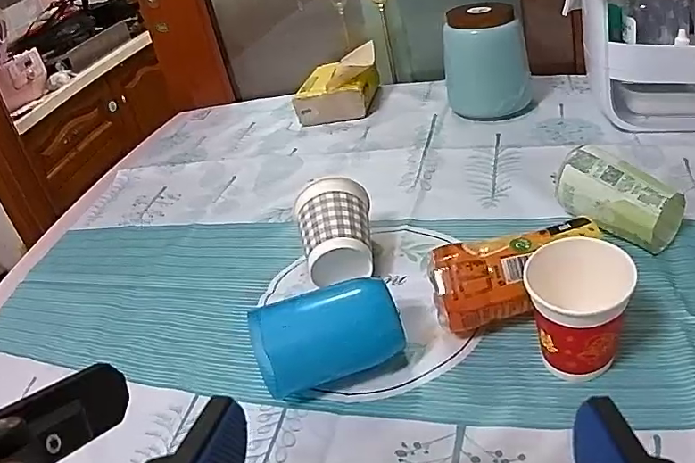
The blue cup @ (341, 330) stays put; if you carried the orange packet there, would you move it right or left across the image?
A. right
B. left
B.
Which way does the red paper cup @ (578, 282) need to move, left or right, to be horizontally centred in the photo?
A. right
B. left
B.
Is a gripper opening of 3 in too small to fit around the blue cup @ (341, 330)?
A. No
B. Yes
A.
